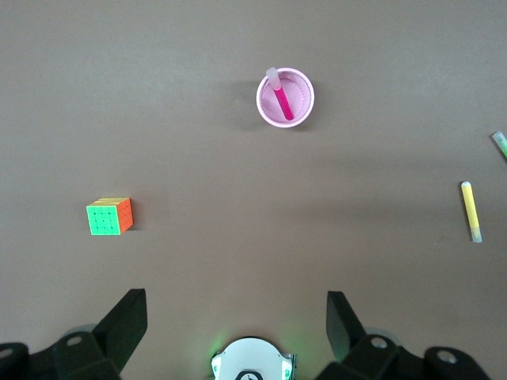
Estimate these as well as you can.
> Required end-effector translation to the pink cup at 310,95? Use m. A rough figure will do.
0.10 m right, then 0.19 m up, then 0.33 m forward
